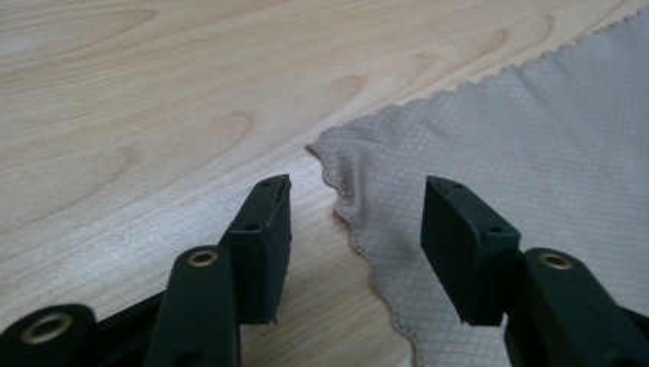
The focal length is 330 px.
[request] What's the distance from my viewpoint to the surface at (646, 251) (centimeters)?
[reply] 12.5 cm
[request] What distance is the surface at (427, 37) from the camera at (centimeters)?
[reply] 15.5 cm
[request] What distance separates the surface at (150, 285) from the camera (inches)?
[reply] 3.8 in
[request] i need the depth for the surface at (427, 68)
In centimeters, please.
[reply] 14.7 cm
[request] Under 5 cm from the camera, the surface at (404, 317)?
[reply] no
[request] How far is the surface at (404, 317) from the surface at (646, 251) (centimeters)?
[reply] 10.0 cm
